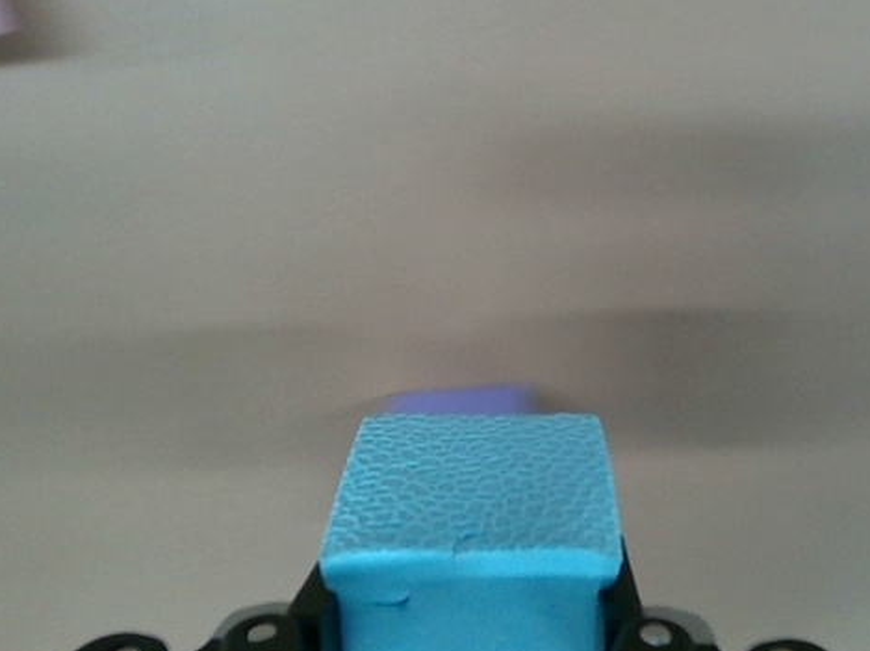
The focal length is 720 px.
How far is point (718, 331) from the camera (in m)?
0.343
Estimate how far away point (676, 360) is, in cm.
34.8
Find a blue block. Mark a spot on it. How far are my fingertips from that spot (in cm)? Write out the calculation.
Where the fingertips would meet: pixel (482, 572), depth ≈ 16.4 cm
Blue block: pixel (470, 559), depth ≈ 13.3 cm
Ahead = object depth - fingertip depth = 13.3 - 16.4 = -3.1 cm
Right of the fingertips ≈ 0.0 cm
Down from the fingertips ≈ -1.4 cm
Straight-line distance = √(ahead² + right² + down²) = √((-3.1)² + 0.0² + (-1.4)²) = 3.4 cm
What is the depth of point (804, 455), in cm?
37.1
